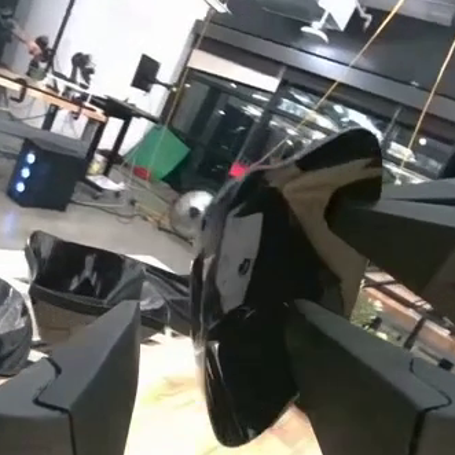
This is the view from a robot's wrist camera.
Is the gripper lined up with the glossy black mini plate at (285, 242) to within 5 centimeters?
yes
